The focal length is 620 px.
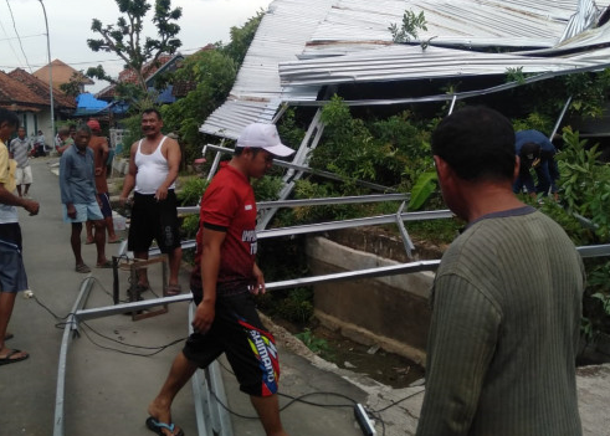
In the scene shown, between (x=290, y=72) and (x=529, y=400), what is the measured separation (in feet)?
25.6

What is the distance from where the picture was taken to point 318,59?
353 inches

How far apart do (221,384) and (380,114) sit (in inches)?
240

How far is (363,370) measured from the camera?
237 inches

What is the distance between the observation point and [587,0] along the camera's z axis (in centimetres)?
1191

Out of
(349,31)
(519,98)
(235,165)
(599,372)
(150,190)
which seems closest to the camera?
(235,165)

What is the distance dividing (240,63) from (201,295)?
9.59 m

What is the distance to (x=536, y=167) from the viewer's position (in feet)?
21.9

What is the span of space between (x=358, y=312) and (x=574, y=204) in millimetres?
2502

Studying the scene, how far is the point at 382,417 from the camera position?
11.7 ft

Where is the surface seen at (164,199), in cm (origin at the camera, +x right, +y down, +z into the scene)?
(-127, -17, 563)

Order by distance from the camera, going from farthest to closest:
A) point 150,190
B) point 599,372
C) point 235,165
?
point 150,190
point 599,372
point 235,165

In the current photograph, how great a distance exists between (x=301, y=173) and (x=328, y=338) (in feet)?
7.32

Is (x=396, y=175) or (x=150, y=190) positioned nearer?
(x=150, y=190)

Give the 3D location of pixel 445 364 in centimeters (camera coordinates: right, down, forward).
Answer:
(32, 33, 140)

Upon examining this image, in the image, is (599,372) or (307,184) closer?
(599,372)

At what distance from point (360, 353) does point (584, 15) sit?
27.8ft

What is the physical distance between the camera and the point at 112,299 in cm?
622

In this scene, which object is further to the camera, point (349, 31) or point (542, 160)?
point (349, 31)

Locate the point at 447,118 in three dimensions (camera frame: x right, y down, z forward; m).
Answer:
(0.35, -0.24, 1.50)

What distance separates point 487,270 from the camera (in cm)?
138

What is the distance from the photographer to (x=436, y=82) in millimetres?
9255

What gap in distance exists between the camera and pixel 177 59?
89.3ft
